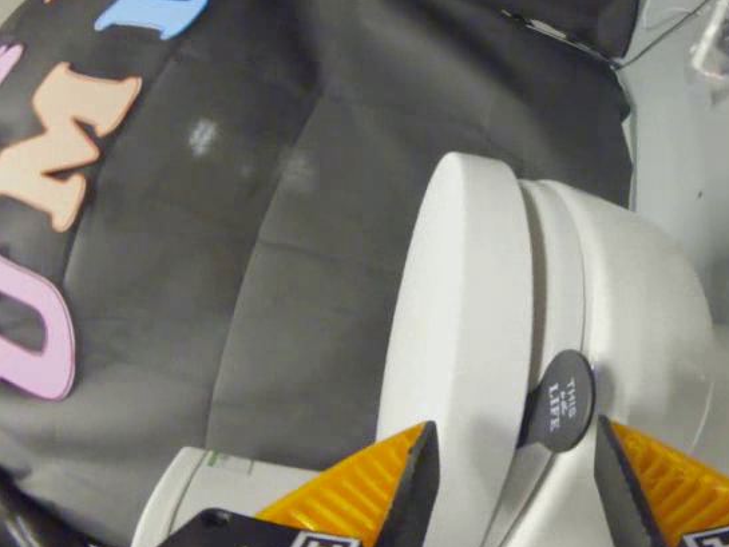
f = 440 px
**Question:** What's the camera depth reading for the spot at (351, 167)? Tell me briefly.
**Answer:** Roughly 77.9 cm from the viewpoint.

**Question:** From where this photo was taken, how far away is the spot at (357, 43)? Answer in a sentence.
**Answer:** Its depth is about 80.2 cm.

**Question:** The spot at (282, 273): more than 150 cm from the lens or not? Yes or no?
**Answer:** no

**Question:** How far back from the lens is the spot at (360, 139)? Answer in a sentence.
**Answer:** That's 78.8 cm.

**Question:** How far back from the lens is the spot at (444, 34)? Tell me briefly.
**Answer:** Around 76.2 cm.

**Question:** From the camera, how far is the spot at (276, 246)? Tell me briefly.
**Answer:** 75.2 cm, roughly.

